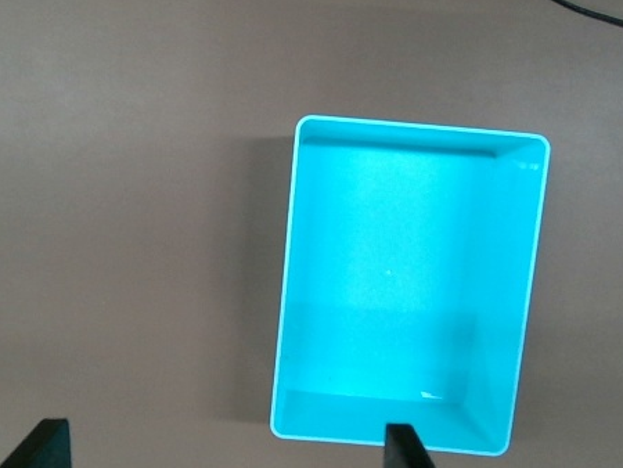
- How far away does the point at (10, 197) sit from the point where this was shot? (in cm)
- Looks like 59.5 cm.
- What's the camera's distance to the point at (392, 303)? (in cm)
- It's roughly 63.3 cm from the lens.
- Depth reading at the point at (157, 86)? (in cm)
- About 59.5 cm from the camera.
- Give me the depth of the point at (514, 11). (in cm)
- Roughly 61.4 cm.
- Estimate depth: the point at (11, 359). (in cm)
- Looks like 61.2 cm.
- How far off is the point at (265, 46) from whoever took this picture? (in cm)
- It's about 59.9 cm away.
